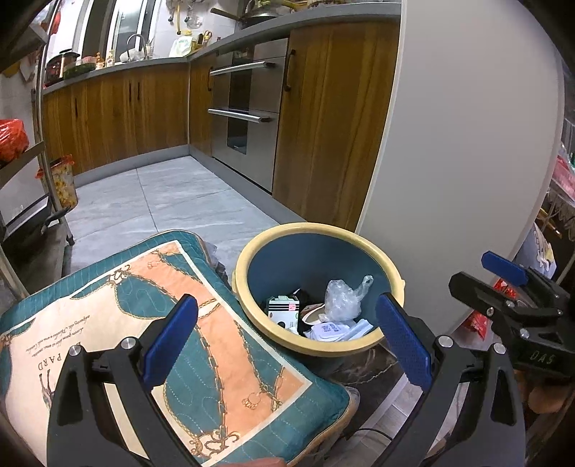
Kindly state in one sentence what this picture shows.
The picture shows black gripper parts near a round container of assorted items, with a patterned rug and a kitchen visible beyond it.
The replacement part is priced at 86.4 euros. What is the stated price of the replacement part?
86.4 euros
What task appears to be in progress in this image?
A gripper appears to be reaching toward a round container that holds several small items.
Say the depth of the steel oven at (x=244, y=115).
About 0.749 m from the camera.
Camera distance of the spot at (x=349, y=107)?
Looks like 0.473 m.
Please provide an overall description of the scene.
The photo shows a kitchen with wooden cabinet fronts, a grey countertop and a stainless steel appliance. In the foreground, a patterned rug in teal and cream lies beside a round container with a pale yellow exterior and a dark interior, which holds several small items. Black gripper parts are visible along the bottom and right side of the view.
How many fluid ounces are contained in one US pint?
16 US fluid ounces
